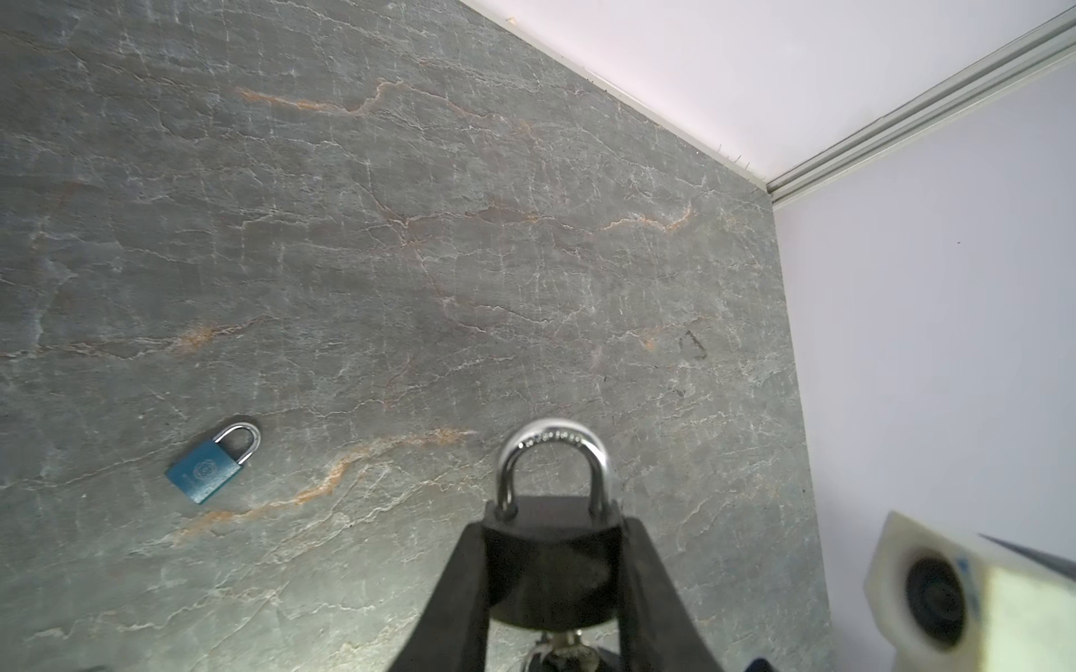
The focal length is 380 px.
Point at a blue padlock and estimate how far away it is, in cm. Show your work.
Pixel: (207, 467)
Endpoints: (204, 442), (232, 476)
Apparent size = √((232 − 204)² + (476 − 442)²) = 44 px
Actual size ≈ 2.4 cm
Depth = focal length × actual size ÷ apparent size = 380 × 2.4 ÷ 44 = 20.7 cm
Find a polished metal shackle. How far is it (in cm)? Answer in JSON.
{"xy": [551, 430], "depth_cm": 8.2}
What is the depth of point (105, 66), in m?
0.235
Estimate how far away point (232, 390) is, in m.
0.232
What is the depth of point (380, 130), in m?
0.317
